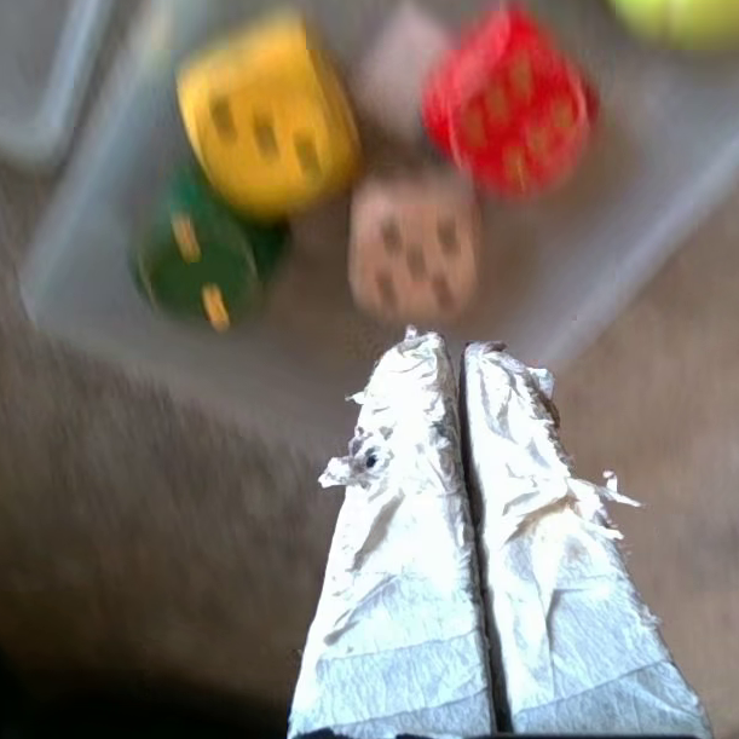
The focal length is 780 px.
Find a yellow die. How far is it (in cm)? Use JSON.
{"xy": [263, 97], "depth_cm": 25.1}
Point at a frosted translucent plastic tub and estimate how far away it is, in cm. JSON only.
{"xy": [698, 113], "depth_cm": 30.1}
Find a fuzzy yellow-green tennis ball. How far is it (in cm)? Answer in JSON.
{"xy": [692, 10], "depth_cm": 23.0}
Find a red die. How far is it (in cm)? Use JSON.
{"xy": [509, 103], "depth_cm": 25.9}
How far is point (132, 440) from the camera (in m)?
0.387
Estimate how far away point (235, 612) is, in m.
0.459
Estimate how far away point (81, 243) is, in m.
0.329
